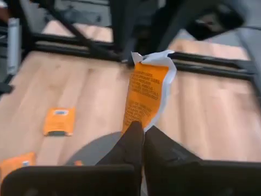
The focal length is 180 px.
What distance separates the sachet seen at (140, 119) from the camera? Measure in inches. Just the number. 4.3
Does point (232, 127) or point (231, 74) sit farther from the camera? point (231, 74)
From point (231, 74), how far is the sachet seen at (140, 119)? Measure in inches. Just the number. 22.9
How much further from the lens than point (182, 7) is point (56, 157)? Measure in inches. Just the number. 9.2
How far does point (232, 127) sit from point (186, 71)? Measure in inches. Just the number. 8.5
